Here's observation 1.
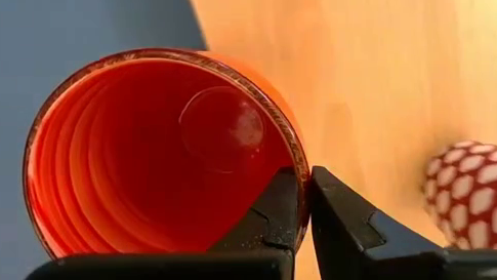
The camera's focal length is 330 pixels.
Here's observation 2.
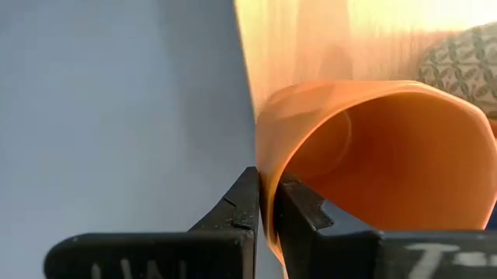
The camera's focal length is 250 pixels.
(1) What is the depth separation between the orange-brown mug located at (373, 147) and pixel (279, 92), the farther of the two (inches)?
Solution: 0.9 inches
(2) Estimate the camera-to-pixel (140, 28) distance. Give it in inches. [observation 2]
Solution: 7.5 inches
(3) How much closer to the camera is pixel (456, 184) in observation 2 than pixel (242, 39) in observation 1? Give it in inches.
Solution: 3.6 inches
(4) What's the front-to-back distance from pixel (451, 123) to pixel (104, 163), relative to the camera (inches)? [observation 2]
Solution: 4.9 inches
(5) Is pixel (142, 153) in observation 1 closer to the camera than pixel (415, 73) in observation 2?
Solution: yes
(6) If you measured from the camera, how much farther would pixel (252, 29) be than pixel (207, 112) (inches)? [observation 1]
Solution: 1.5 inches
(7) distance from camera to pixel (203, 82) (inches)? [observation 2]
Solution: 8.2 inches
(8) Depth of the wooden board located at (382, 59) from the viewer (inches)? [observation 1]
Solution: 8.0 inches
